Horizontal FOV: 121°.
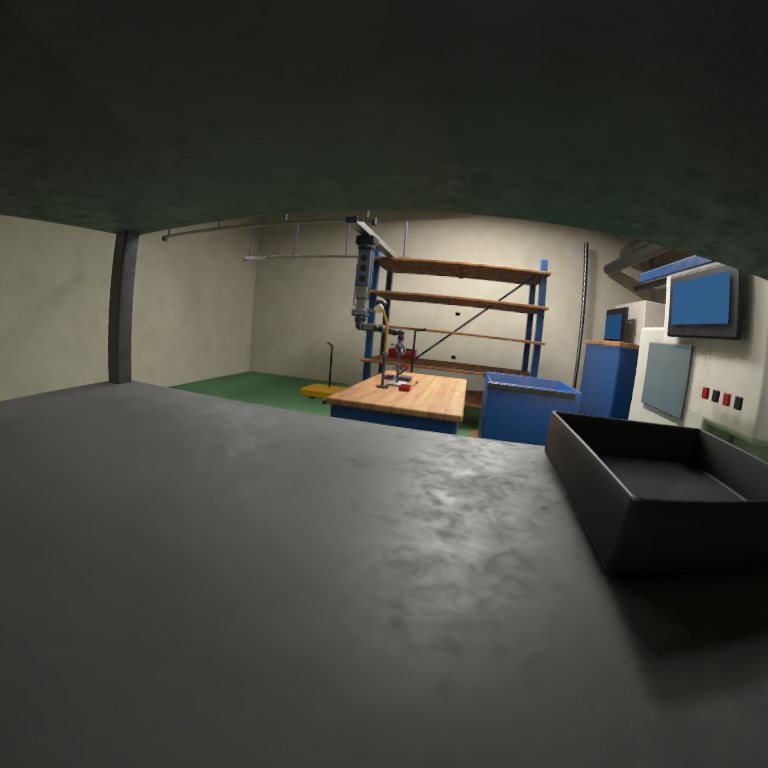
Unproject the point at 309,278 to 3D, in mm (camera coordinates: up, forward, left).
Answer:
(2463, 8104, 1739)

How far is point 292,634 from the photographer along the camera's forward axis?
199 mm

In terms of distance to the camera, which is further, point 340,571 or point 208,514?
point 208,514

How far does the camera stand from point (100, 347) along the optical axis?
441.6cm

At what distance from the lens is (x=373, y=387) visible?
3.022 m

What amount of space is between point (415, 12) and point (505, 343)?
756.7cm

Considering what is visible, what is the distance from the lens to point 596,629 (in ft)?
0.657

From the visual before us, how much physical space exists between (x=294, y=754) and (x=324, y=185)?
70.0 centimetres

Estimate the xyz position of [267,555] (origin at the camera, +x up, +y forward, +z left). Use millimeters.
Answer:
(-152, 285, 103)

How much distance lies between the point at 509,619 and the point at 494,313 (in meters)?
7.544

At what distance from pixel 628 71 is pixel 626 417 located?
521.0 centimetres

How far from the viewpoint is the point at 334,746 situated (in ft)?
0.387

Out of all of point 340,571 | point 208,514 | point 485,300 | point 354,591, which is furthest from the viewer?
point 485,300

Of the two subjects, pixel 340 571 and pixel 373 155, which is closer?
pixel 340 571

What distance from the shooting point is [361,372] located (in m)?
8.109

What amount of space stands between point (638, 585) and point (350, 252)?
8.240 meters

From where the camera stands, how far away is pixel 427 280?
748.2 cm

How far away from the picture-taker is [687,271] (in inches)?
85.15

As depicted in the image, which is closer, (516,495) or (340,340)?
(516,495)

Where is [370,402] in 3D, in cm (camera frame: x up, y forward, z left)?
(-12.4, 243.4, 9.1)

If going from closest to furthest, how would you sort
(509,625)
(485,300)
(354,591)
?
(509,625) → (354,591) → (485,300)

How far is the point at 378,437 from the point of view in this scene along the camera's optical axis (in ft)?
2.176

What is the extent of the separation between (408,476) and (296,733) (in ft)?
1.265
